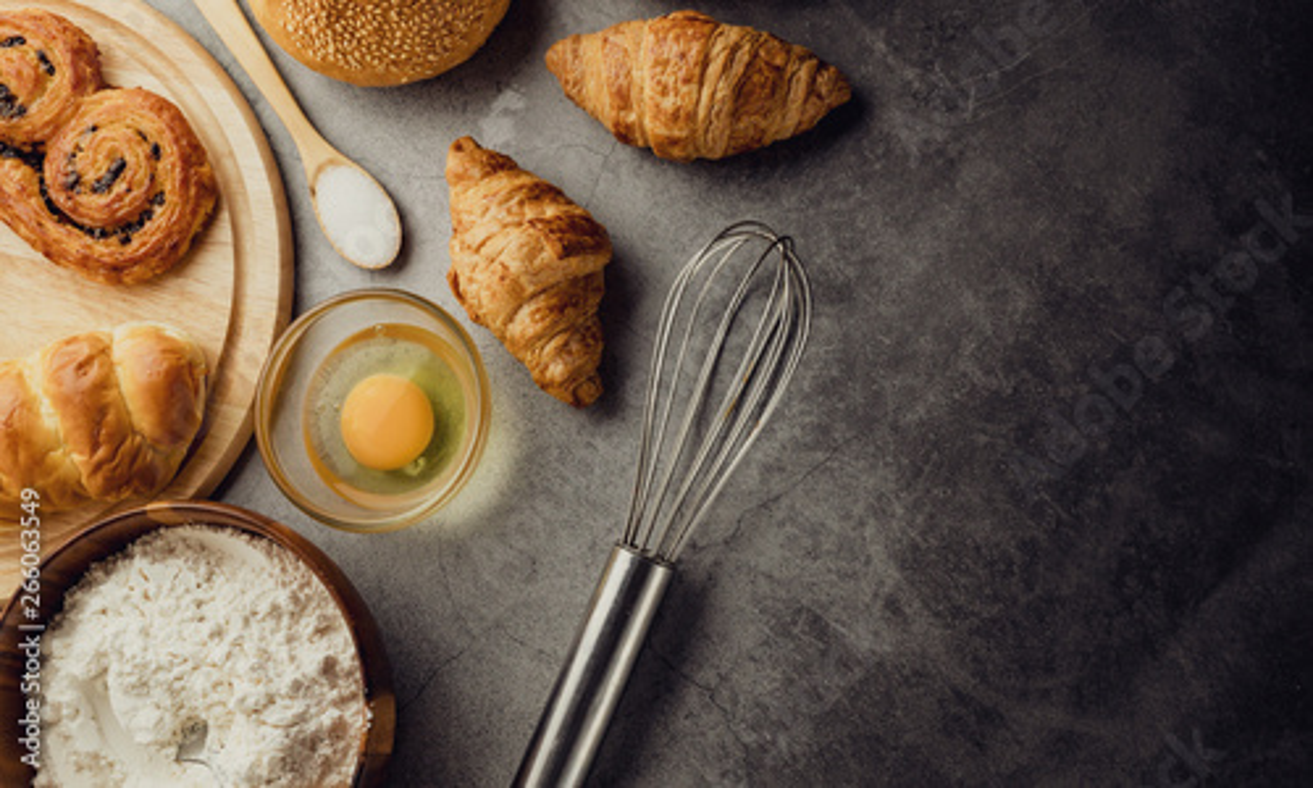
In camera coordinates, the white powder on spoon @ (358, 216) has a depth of 413 mm.
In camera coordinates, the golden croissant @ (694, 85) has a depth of 372 mm.
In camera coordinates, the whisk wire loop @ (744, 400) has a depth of 407 mm.
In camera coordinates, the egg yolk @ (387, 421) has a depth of 384 mm.
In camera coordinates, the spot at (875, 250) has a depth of 404 mm.
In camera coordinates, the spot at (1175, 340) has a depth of 393 mm.
